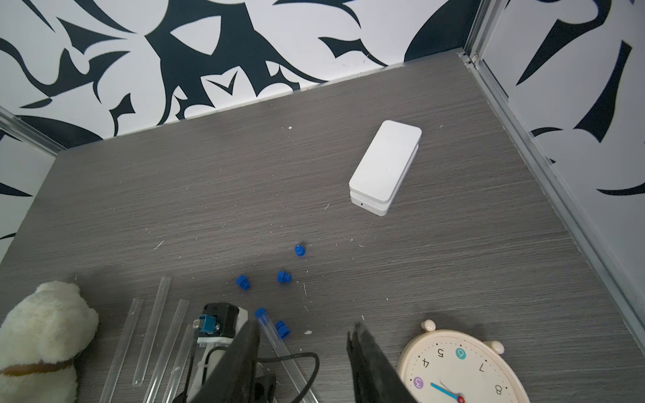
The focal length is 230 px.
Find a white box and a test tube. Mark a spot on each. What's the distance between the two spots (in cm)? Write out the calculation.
White box: pixel (381, 170), depth ~ 35.7 cm
Test tube: pixel (265, 322), depth ~ 34.8 cm
Difference in the image plane ~ 28.6 cm
Depth difference = 35.7 - 34.8 = 0.9 cm
Straight-line distance = sqrt(difference in the image plane**2 + depth difference**2) = sqrt(28.6**2 + 0.9**2) = 28.6 cm
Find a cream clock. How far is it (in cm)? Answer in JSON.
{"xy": [451, 368], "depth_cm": 25.5}
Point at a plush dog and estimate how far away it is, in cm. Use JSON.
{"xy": [48, 329], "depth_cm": 31.9}
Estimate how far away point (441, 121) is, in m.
0.444
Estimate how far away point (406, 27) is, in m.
0.497
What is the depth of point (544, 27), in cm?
37.3
